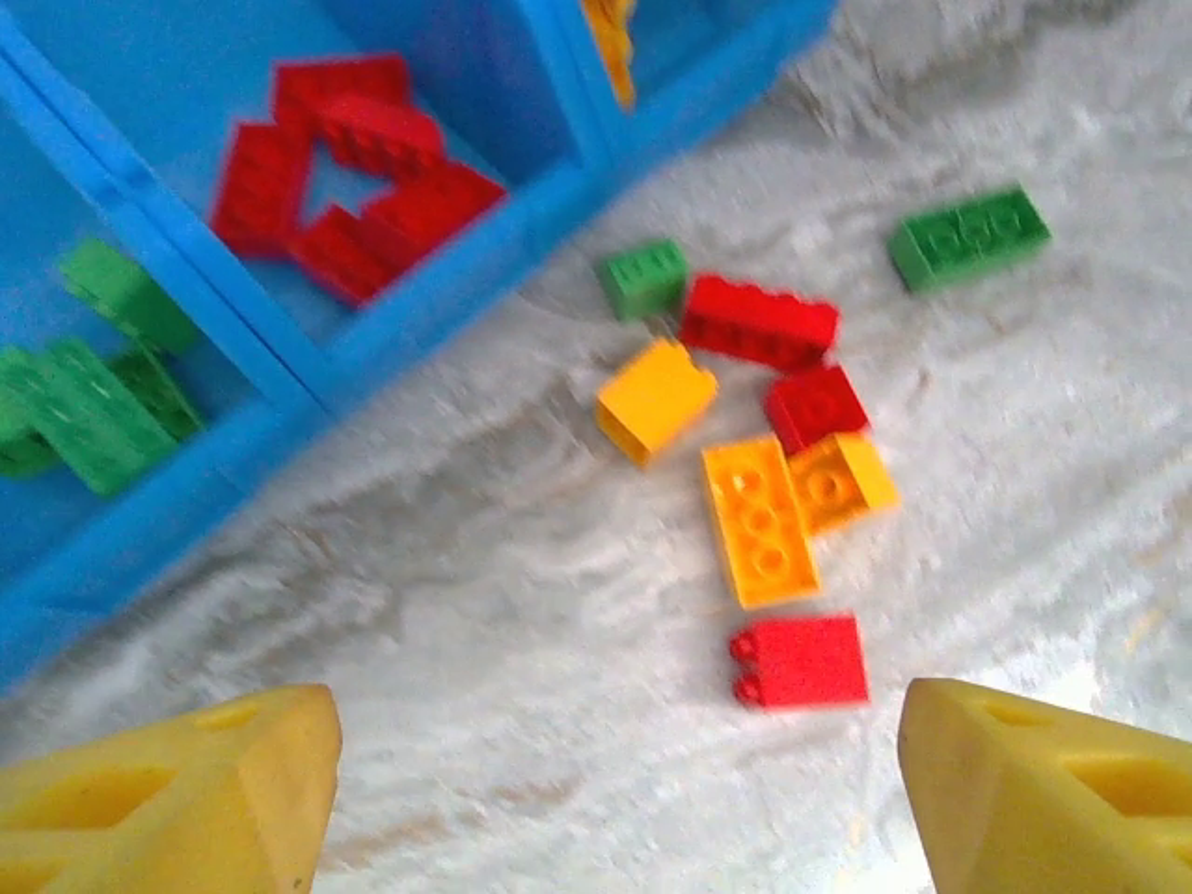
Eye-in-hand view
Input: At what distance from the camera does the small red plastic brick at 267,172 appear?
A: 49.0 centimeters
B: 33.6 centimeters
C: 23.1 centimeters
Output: B
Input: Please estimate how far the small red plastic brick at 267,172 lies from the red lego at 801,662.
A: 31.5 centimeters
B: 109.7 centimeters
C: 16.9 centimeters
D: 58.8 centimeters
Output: A
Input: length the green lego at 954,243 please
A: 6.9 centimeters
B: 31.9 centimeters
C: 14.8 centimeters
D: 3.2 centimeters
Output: A
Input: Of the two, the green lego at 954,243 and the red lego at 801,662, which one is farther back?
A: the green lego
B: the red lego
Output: A
